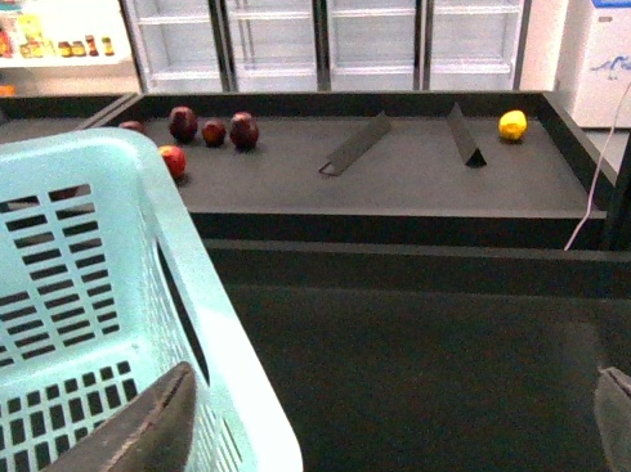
How far in the gripper's pointing direction does the basket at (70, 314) lie beyond the fingertips?
[a] 25.7 centimeters
[b] 16.1 centimeters
a
I'm aiming for the basket: left or right from here?
[a] right
[b] left
b
